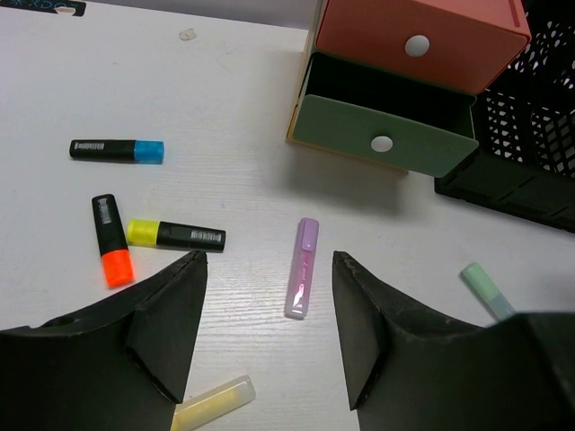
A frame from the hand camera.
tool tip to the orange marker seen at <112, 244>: 273 millimetres
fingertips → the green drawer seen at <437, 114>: 350 millimetres
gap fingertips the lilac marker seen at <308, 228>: 271 millimetres
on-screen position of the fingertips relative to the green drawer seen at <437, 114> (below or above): below
